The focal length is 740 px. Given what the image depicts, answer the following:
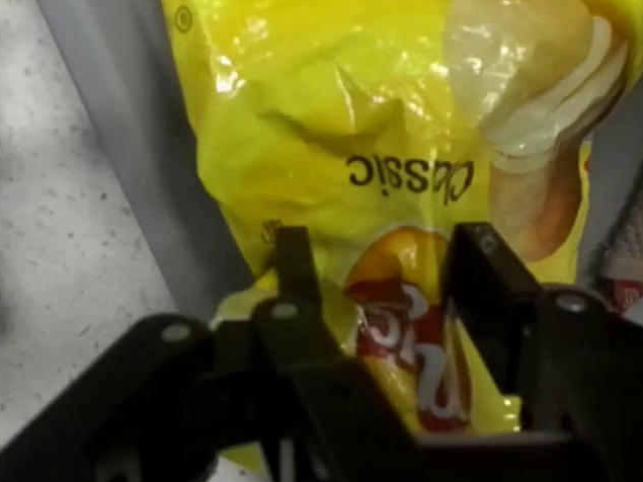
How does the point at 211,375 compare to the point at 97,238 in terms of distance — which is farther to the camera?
the point at 97,238

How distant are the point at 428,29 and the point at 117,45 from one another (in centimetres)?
8.1

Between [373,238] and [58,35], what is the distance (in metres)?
0.094

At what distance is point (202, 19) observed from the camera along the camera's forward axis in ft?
0.528

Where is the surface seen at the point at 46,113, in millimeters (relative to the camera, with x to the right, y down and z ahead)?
(-80, -37, 206)

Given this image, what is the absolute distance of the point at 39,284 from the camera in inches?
9.14

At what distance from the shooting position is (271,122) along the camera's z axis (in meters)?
0.159

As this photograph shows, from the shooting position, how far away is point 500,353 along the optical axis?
145 millimetres

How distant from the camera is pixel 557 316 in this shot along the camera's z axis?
124 millimetres

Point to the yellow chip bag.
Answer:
(325, 60)

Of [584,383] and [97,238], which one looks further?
[97,238]

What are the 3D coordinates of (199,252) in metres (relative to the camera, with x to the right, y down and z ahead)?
(-0.036, 0.003, 0.213)

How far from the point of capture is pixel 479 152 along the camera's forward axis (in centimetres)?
16.1

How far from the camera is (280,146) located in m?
0.161

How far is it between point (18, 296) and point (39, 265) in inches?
0.56

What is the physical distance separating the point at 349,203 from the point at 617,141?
94 millimetres

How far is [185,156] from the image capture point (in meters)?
0.207

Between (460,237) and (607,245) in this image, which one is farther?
(607,245)
